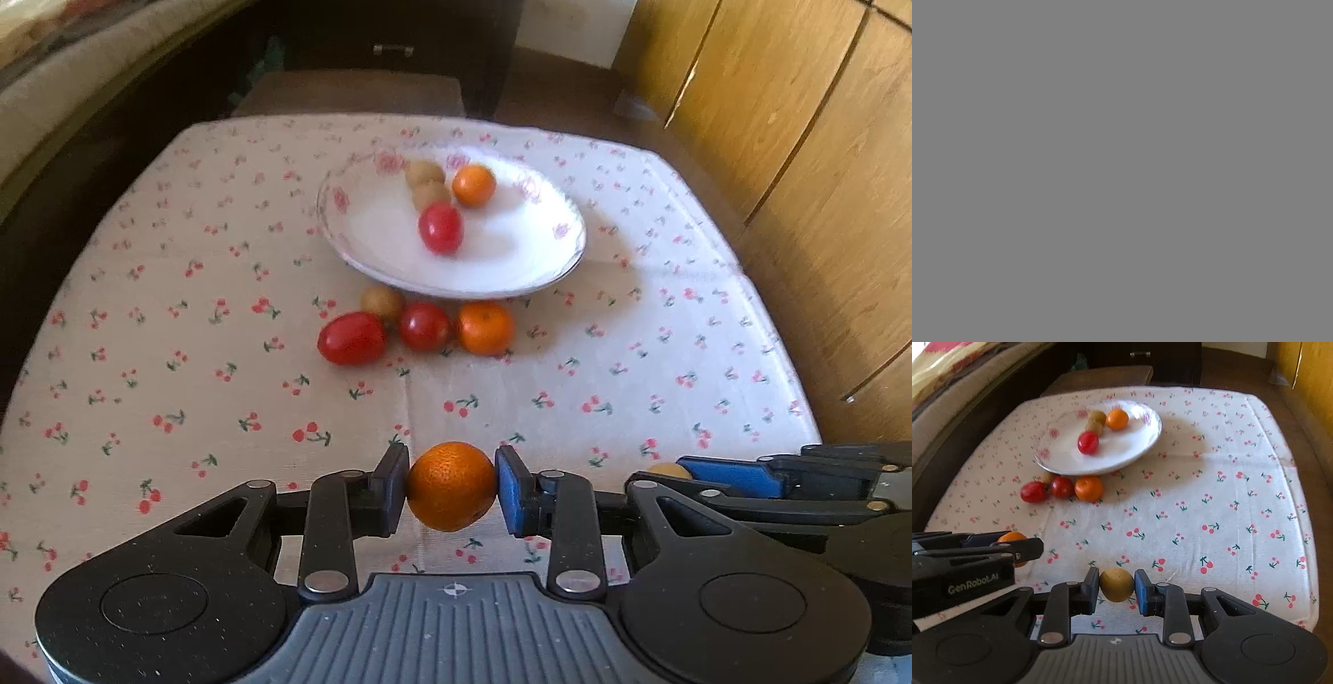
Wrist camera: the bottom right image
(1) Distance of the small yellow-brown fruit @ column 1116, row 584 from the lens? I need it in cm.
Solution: approximately 13.0 cm
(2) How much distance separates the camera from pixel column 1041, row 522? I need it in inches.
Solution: approximately 10.0 in
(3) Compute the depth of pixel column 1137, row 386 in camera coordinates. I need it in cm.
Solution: approximately 41.6 cm
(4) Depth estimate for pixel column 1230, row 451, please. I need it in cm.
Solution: approximately 27.1 cm
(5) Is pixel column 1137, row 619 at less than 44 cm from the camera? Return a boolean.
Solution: true
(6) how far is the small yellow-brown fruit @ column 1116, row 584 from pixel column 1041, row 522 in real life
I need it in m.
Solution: approximately 0.161 m
